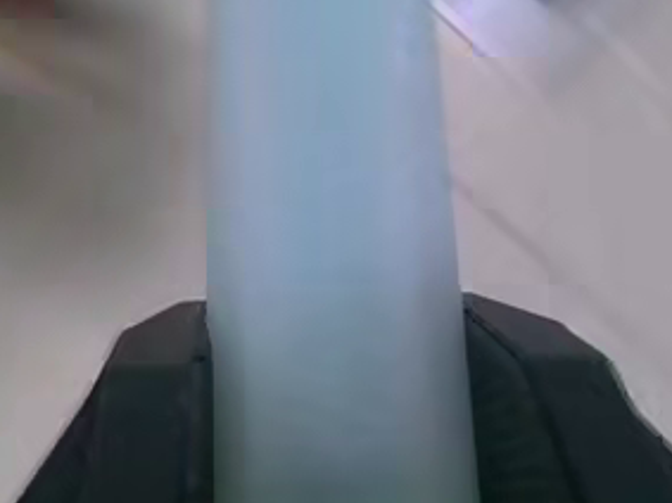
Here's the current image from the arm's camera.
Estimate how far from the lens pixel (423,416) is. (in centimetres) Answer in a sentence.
The z-distance from the camera to pixel (423,416) is 8.3 cm.
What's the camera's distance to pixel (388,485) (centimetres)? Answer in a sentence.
The depth at pixel (388,485) is 8.2 cm.
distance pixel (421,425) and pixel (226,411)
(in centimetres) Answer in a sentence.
The estimated distance from pixel (226,411) to pixel (421,425) is 1.7 cm.
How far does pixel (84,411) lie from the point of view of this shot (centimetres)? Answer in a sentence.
Measured from the camera, pixel (84,411) is 7.1 cm away.
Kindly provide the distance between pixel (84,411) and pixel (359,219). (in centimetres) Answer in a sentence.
Pixel (359,219) lies at a distance from pixel (84,411) of about 3.2 cm.
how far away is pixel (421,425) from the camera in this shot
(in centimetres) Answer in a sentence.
The range from the camera to pixel (421,425) is 8.3 cm.
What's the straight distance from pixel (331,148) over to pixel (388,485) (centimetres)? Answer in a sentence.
Going straight from pixel (331,148) to pixel (388,485) covers 3.2 cm.
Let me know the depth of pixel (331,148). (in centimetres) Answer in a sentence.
Along the camera's viewing axis, pixel (331,148) is 9.0 cm out.
